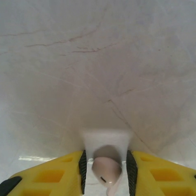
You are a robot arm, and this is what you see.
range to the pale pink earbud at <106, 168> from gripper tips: 0.006 meters
